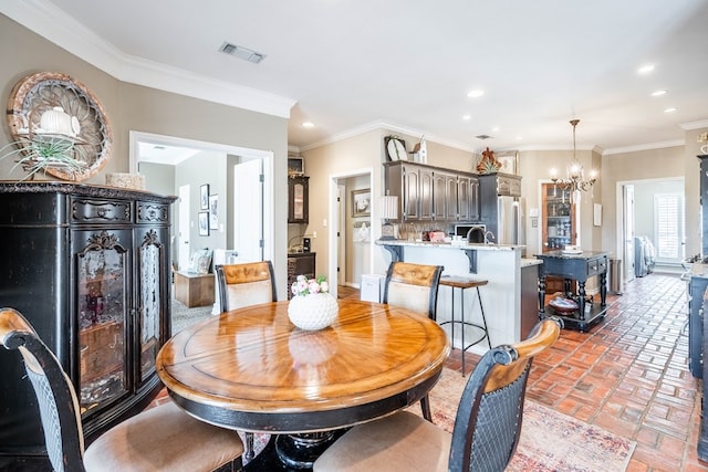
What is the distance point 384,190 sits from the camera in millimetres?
5051

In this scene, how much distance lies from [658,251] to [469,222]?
6.84m

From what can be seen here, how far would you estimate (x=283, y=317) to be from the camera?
192 centimetres

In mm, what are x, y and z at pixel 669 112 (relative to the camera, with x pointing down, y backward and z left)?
(-1625, -4586, -4143)

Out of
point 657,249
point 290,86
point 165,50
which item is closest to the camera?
point 165,50

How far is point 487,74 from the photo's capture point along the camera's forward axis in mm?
3449

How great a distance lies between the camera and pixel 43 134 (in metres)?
2.20

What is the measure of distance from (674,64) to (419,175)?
113 inches

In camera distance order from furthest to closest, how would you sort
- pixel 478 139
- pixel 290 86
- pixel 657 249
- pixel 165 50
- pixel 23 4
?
pixel 657 249, pixel 478 139, pixel 290 86, pixel 165 50, pixel 23 4

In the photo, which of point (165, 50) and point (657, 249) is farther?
point (657, 249)

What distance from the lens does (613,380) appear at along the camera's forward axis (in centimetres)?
286

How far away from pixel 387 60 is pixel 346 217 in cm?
423

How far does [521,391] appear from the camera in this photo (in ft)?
3.64

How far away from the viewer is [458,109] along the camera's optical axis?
4512 mm

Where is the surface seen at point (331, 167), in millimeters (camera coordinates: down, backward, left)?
(-1146, -5844, 379)

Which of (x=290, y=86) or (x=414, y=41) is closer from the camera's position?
(x=414, y=41)

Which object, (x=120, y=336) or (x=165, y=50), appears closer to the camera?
(x=120, y=336)

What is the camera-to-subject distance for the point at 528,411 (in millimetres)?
2383

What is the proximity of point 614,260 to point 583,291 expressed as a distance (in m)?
2.94

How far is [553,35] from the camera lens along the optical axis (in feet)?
8.98

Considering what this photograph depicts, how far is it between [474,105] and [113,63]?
380 centimetres

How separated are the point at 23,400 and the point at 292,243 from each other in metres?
4.80

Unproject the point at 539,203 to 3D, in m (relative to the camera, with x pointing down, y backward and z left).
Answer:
(-0.60, -6.54, -3.47)
